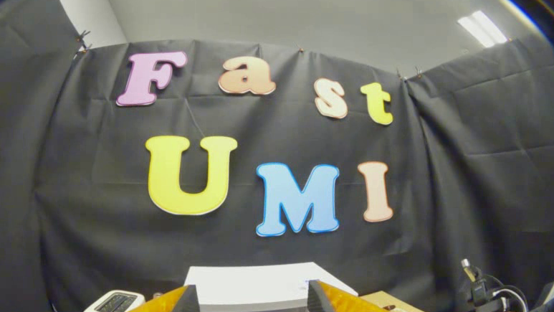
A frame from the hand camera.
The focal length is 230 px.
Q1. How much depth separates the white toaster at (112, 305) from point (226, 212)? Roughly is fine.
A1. 44 centimeters

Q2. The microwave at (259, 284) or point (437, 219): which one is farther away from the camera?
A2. point (437, 219)

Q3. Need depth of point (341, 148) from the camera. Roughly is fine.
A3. 107 centimeters

